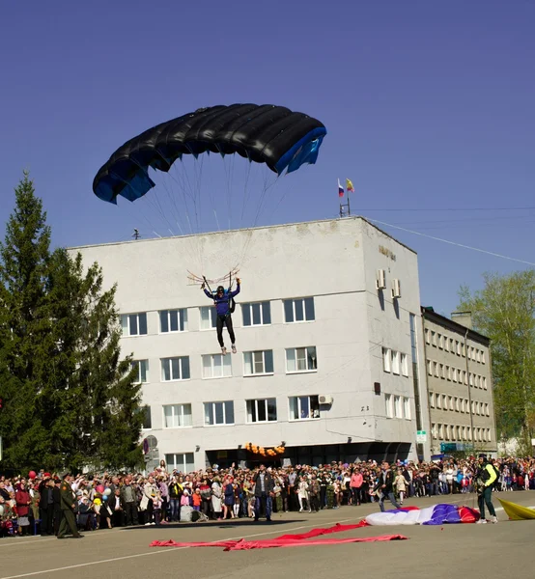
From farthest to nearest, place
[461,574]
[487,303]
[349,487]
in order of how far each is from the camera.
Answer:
[487,303], [349,487], [461,574]

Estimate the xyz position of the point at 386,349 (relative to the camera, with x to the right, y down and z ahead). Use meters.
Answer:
(6.90, 3.49, 56.59)

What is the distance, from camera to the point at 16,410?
35.8m

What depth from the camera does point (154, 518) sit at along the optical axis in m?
30.2

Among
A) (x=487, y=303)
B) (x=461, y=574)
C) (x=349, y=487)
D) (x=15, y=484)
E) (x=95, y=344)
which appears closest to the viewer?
(x=461, y=574)

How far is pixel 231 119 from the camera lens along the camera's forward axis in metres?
27.1

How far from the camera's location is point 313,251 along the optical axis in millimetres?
54594

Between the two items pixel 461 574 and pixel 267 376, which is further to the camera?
pixel 267 376

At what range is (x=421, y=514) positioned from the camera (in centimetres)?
2231

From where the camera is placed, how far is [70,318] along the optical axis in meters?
42.8

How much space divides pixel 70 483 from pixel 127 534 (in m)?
3.83

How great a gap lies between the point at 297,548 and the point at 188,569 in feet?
10.6

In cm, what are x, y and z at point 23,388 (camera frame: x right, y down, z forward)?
(-920, 374, 3691)

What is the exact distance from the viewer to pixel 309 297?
54.3m

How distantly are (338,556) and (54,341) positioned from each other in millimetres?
27504

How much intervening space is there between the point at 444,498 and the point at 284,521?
619 inches

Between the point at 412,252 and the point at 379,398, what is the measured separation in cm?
1322

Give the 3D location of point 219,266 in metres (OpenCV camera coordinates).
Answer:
(-2.76, -1.31, 56.56)

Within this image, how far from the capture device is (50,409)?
40.8 metres

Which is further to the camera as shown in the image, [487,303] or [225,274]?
[487,303]

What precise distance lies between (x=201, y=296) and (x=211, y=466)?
9561 millimetres

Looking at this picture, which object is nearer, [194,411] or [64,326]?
[64,326]

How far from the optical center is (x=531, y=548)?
15000 millimetres
